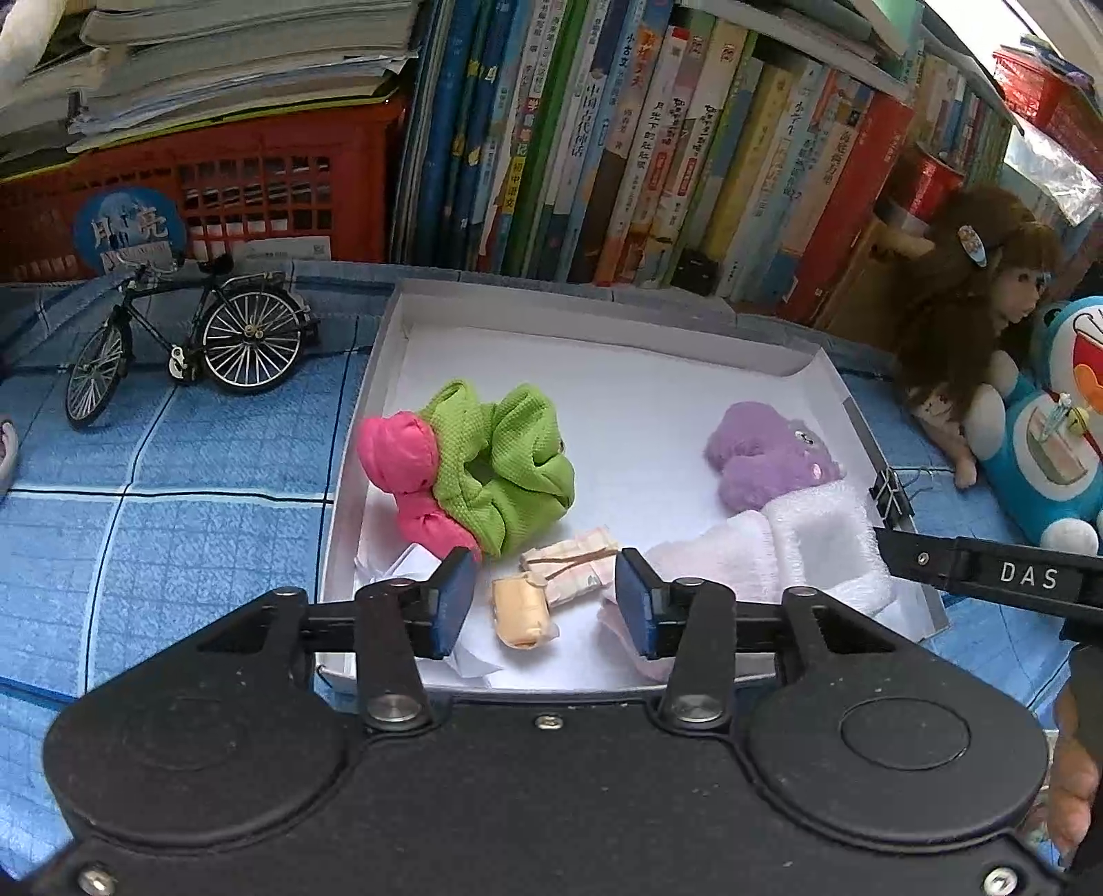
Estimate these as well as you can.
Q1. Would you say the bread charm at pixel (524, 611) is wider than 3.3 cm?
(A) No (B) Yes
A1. (A) No

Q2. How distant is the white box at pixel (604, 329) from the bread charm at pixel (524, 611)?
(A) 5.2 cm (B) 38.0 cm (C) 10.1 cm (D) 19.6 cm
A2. (D) 19.6 cm

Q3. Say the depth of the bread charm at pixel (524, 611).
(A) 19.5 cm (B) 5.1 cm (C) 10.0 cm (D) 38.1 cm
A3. (A) 19.5 cm

